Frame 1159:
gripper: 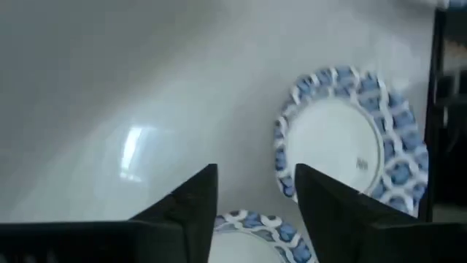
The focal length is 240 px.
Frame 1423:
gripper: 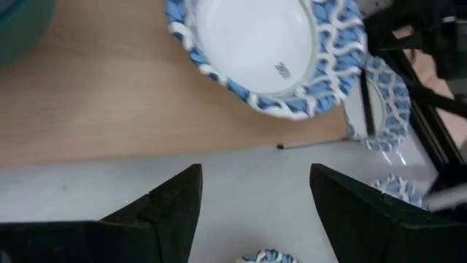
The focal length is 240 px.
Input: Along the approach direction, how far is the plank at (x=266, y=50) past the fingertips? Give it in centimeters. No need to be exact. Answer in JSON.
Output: {"value_cm": 15}
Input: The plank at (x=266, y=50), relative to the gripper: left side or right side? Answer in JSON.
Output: {"value": "right"}
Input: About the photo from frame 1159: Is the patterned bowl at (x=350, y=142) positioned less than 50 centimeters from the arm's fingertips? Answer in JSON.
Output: {"value": true}
